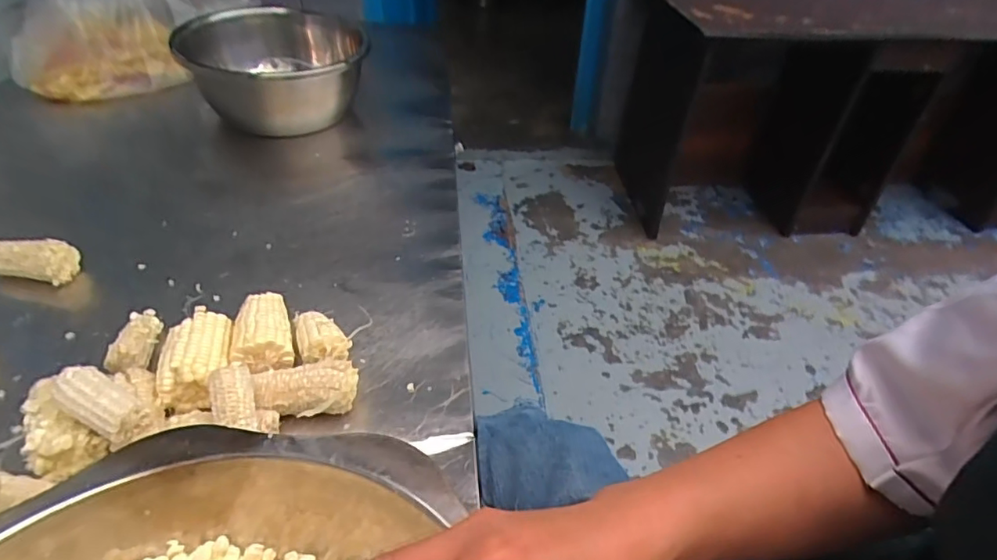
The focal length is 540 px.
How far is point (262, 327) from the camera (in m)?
0.501
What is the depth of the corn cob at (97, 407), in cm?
42.1
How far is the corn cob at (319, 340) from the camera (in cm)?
52.9
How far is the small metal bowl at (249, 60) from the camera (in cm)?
92.3
